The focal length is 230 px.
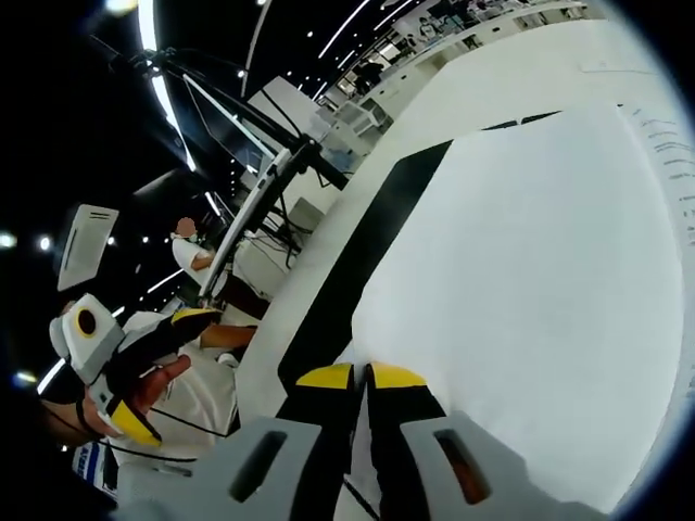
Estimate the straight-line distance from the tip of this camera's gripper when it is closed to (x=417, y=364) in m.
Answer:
0.03

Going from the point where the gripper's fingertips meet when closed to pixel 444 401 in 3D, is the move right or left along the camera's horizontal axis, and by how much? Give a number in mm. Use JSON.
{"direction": "right", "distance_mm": 37}

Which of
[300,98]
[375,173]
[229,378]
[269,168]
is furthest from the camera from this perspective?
[300,98]

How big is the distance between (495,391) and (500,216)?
10.1 cm

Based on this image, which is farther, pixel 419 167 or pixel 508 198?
pixel 419 167

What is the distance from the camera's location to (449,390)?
0.288 ft

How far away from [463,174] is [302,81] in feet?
18.36

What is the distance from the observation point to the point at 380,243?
213 millimetres

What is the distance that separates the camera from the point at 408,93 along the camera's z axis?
1.85 m

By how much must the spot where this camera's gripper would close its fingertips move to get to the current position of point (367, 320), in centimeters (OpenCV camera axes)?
(0.4, -2.1, 3.8)

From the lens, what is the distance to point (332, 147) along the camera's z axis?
3.62 metres

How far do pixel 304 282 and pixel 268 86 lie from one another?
4.93 meters

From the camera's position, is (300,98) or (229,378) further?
(300,98)

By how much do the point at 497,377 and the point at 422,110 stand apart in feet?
1.58

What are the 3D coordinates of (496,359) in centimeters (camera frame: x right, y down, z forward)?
(6.0, 4.1, 7.9)

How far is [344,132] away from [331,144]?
64.1 cm

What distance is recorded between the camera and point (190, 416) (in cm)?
39.2

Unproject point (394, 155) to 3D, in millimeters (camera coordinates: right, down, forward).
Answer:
(61, -173, 331)

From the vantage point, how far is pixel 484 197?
13.9 cm

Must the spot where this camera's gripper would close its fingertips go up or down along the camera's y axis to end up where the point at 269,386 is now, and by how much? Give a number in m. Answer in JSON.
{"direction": "down", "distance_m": 0.076}

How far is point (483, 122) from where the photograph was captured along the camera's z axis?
0.19 meters

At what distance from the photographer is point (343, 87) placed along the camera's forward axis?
385.4 cm

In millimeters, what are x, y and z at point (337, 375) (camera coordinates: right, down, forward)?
(-9, 50, 95)

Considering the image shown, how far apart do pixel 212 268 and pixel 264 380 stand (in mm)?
190

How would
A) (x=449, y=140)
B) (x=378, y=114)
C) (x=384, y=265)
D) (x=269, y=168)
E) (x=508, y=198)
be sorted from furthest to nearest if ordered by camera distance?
(x=378, y=114) → (x=269, y=168) → (x=449, y=140) → (x=384, y=265) → (x=508, y=198)

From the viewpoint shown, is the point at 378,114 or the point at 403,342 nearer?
the point at 403,342

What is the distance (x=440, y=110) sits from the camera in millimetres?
308
